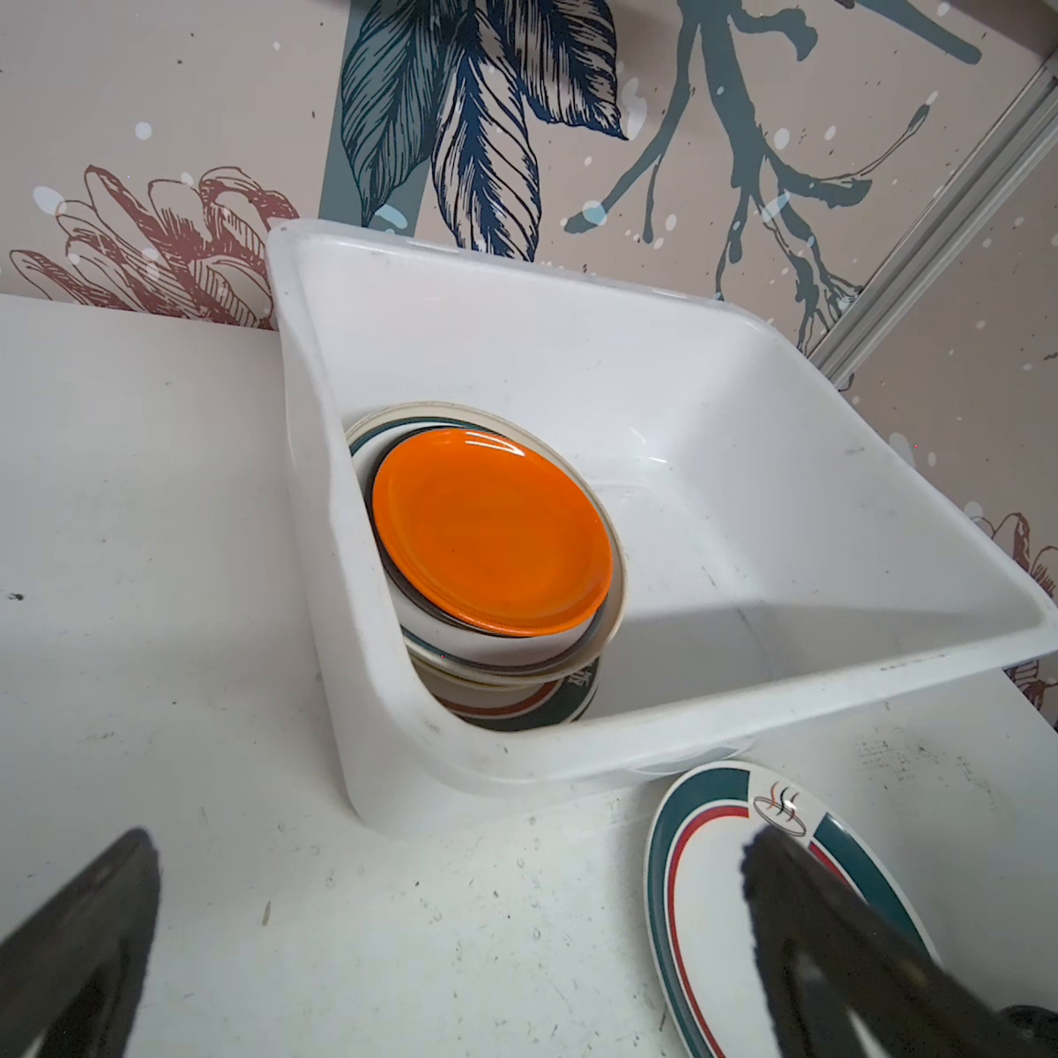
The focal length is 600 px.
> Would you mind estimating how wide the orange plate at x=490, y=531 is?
roughly 6 inches
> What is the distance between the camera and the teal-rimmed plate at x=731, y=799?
roughly 14 inches
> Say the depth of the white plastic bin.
roughly 18 inches
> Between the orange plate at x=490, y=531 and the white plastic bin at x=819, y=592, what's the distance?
roughly 11 inches
